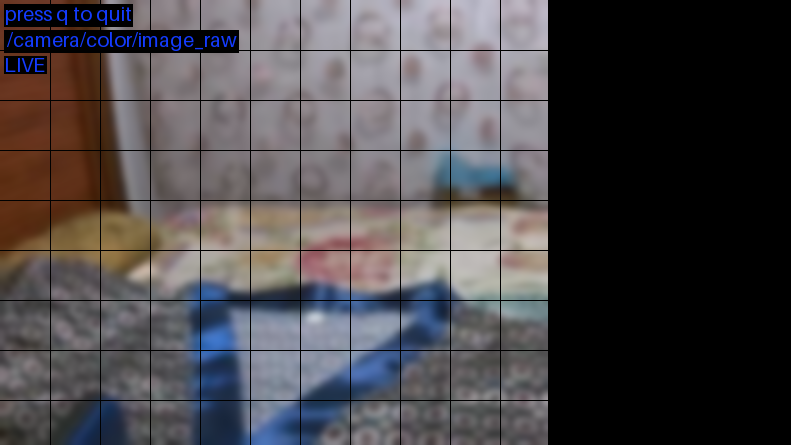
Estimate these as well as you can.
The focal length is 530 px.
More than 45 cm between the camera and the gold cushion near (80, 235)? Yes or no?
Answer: Yes.
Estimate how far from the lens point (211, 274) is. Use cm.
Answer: Close to 125 cm.
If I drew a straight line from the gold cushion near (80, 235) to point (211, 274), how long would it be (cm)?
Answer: It comes to 70 cm.
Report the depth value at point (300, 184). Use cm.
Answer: It's roughly 226 cm from the lens.
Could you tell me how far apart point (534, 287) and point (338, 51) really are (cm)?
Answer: It comes to 139 cm.
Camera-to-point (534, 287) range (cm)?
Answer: Approximately 99 cm.
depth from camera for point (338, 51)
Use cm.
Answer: 207 cm from the camera.
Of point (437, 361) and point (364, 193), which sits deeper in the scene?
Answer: Point (364, 193) lies farther out.
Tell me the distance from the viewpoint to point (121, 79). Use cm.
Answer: About 230 cm from the camera.
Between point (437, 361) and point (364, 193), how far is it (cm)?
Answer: It comes to 187 cm.
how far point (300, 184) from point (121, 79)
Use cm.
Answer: roughly 95 cm
